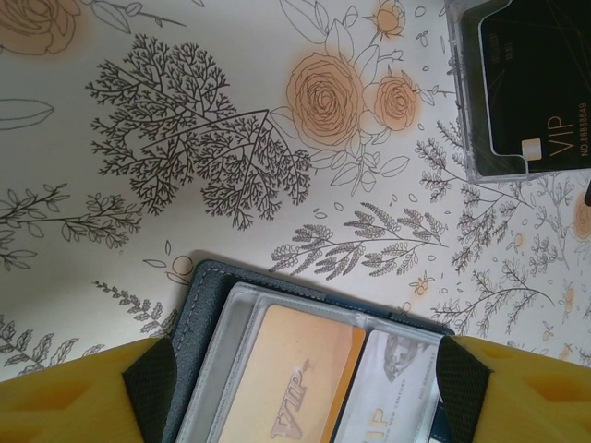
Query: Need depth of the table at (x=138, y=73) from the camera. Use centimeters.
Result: 11.8
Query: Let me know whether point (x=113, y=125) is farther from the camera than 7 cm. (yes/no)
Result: Yes.
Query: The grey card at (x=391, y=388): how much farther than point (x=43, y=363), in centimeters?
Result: 6.5
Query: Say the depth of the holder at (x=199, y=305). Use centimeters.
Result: 12.9
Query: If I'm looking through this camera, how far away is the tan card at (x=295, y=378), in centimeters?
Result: 14.6
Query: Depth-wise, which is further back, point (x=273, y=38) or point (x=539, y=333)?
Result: point (x=539, y=333)
